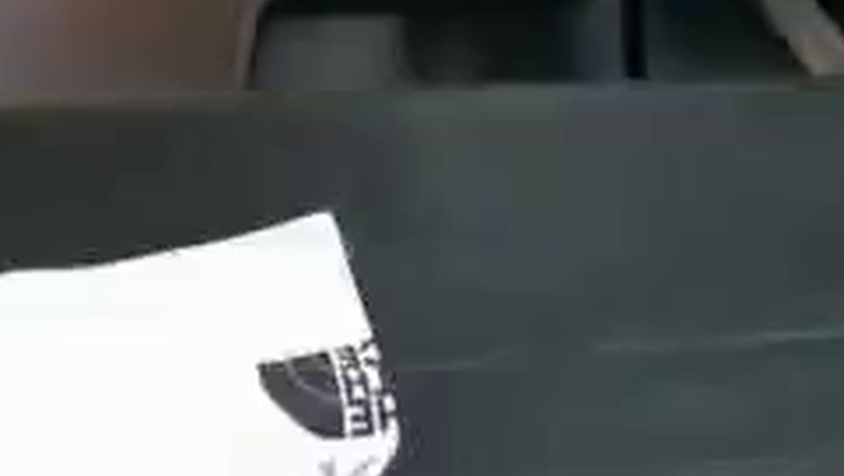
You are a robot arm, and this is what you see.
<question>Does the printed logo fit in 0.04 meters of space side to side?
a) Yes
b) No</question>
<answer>a</answer>
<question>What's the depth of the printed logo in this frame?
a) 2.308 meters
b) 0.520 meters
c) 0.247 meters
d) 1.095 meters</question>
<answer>c</answer>
